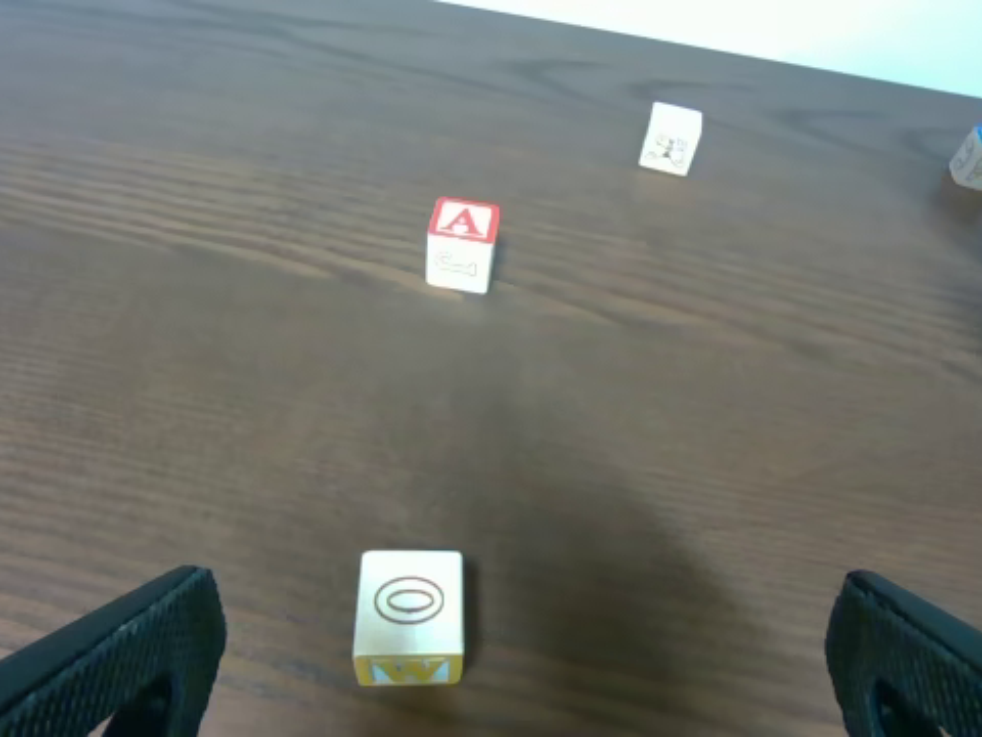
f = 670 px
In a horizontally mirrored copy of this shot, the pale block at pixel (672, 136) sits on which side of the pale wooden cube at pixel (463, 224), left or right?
Left
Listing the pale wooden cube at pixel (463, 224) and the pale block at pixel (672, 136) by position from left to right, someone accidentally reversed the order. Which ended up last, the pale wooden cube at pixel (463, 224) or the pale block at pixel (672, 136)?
The pale wooden cube
